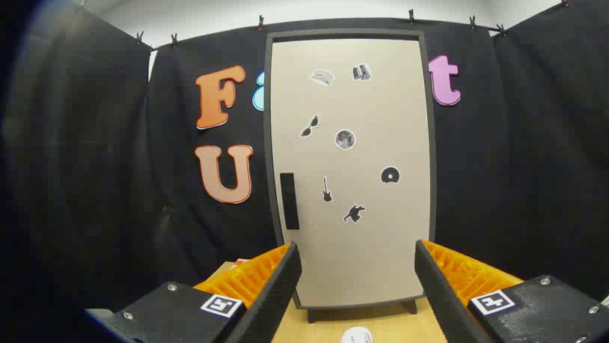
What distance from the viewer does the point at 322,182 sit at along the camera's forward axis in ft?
1.716

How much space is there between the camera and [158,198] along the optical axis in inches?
40.97

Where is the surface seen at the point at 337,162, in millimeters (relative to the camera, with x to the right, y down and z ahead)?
(68, -20, 514)

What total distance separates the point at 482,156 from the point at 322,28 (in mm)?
1024

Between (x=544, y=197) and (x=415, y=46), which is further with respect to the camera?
(x=544, y=197)

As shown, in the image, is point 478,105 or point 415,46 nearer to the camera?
point 415,46

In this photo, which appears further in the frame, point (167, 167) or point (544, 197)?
point (167, 167)

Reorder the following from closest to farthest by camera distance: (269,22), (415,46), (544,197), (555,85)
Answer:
1. (415,46)
2. (555,85)
3. (544,197)
4. (269,22)

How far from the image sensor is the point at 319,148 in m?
0.514

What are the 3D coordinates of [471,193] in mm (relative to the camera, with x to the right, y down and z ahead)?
(754, 141, 936)

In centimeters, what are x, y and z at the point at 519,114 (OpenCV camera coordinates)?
(96.3, -27.6, 76.6)

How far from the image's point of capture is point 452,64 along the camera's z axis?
2.914 feet

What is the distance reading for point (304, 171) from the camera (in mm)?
524

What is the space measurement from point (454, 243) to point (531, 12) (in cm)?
143.1

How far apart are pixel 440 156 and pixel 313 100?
733 mm

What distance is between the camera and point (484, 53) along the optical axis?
0.842 m

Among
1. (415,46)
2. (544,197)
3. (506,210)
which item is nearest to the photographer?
(415,46)

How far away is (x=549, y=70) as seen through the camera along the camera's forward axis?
0.544 m

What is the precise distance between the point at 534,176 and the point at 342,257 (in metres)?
0.934

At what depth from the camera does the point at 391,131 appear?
0.491m

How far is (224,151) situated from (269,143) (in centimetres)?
59.2

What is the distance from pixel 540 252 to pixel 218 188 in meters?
1.508

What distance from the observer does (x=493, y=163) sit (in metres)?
0.897
